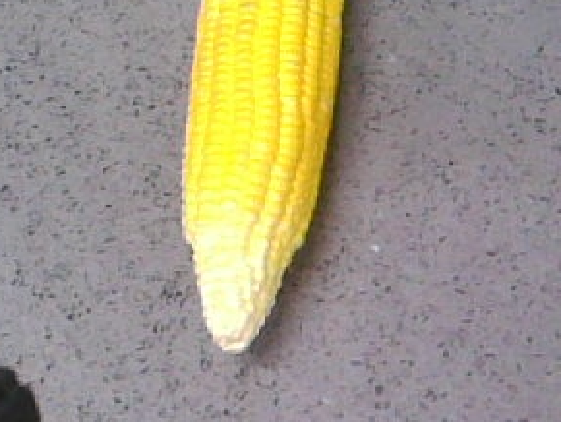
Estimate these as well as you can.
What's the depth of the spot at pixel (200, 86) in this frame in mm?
304 mm.

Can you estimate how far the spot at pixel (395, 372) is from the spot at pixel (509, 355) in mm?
36 mm.

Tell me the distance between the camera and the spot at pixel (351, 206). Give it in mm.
322 mm.

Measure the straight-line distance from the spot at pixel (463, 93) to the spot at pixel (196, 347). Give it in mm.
135 mm.

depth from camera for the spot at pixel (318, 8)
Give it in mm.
317 mm.

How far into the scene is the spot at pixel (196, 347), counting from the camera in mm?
296 mm.

